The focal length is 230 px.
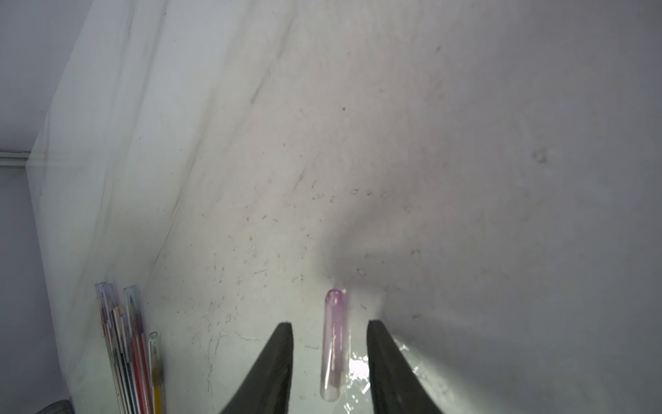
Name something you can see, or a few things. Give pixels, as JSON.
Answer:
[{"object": "pinkish clear cover", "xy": [332, 344]}]

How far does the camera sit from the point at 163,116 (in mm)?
185

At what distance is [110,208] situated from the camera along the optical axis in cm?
26.2

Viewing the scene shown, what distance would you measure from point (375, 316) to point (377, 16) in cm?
11.6

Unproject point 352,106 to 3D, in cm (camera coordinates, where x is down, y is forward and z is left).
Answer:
(-3.9, 10.0, -1.1)

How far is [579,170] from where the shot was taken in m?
0.066

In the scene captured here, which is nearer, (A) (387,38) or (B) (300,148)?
(A) (387,38)

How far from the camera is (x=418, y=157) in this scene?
8.8 cm

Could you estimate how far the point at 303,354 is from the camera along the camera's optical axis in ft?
0.413

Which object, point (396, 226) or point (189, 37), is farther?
point (189, 37)

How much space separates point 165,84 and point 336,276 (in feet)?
0.617

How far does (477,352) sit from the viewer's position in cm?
8.3

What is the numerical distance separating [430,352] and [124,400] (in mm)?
365

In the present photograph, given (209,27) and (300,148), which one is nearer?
(300,148)

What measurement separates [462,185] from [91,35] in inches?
15.17

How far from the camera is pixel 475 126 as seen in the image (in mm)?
78

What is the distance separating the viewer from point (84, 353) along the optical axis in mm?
379

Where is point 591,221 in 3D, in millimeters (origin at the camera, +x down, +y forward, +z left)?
(5, 66, -75)
